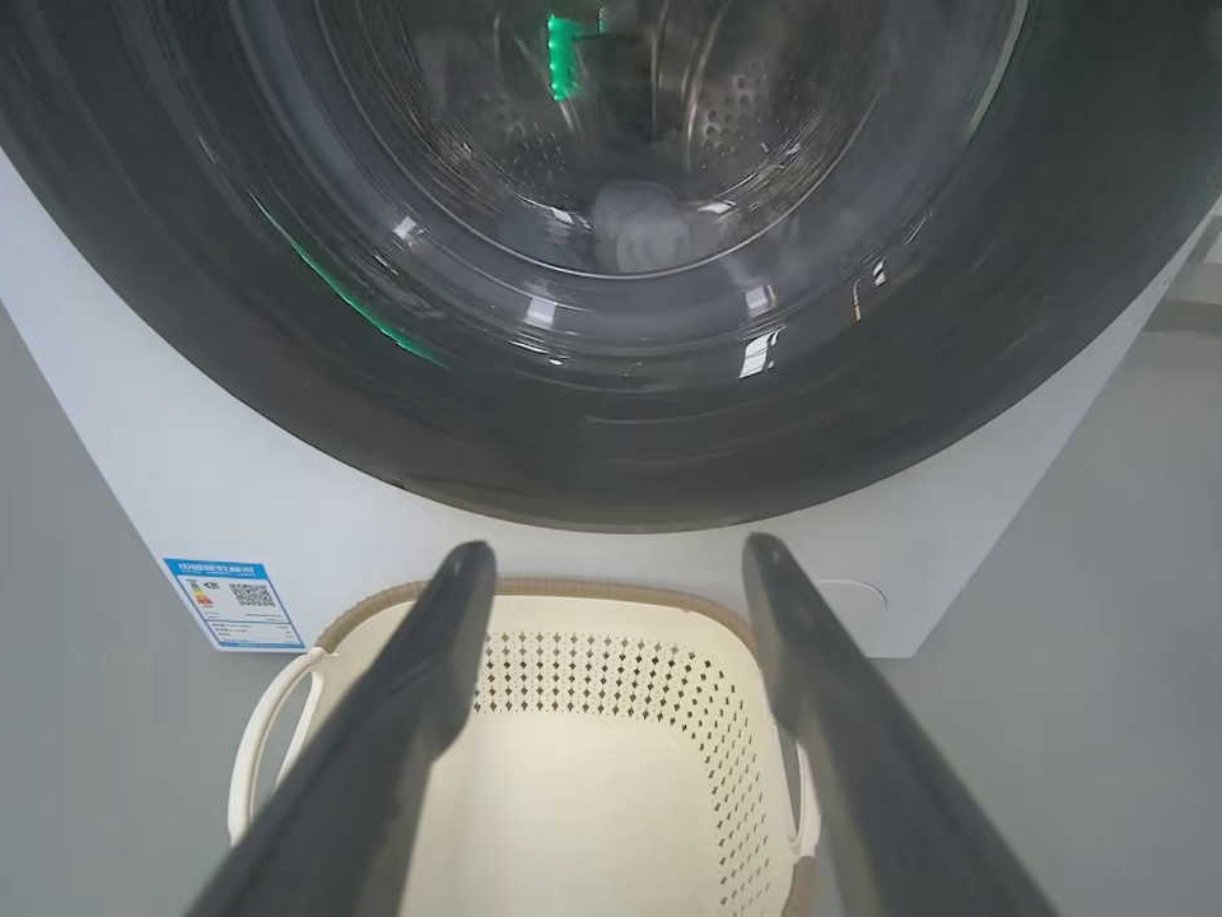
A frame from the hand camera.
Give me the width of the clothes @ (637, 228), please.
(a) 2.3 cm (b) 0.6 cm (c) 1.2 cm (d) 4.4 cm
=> d
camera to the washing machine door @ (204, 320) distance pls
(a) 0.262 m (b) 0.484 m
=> a
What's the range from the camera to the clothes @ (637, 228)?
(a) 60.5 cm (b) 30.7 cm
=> b
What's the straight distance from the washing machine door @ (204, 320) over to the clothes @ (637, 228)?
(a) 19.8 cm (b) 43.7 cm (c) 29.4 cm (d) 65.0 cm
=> a
